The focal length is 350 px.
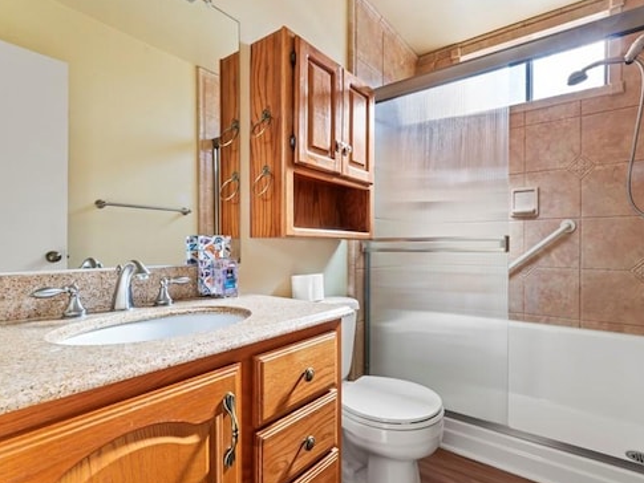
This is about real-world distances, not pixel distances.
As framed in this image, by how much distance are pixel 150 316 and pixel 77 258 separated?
0.26 meters

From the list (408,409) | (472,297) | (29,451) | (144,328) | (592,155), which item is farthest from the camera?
(592,155)

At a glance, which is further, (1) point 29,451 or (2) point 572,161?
(2) point 572,161

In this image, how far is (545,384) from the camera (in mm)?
1890

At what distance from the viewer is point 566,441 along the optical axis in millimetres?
1569

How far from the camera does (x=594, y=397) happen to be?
1.75m

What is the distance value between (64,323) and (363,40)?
2057 mm

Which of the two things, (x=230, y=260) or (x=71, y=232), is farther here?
(x=230, y=260)

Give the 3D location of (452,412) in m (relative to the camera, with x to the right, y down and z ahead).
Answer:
(0.68, 0.89, 1.70)

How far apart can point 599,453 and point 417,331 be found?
915 mm

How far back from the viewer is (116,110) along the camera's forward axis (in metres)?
1.13

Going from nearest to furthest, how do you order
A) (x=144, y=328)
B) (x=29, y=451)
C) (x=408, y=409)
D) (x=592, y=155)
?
(x=29, y=451)
(x=144, y=328)
(x=408, y=409)
(x=592, y=155)

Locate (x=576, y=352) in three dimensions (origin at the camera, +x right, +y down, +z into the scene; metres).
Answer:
(1.49, 0.65, 1.85)

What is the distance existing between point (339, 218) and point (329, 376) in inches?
39.3

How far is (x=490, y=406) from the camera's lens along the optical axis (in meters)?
1.58

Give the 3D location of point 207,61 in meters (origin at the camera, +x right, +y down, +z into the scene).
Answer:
(-0.41, -0.66, 1.35)

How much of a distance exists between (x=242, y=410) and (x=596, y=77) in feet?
8.62

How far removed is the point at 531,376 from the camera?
195 centimetres

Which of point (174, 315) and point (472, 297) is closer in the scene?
point (174, 315)

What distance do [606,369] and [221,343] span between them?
212cm

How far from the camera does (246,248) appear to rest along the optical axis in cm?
145

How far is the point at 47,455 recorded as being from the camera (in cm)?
52

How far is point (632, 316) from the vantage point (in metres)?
1.81
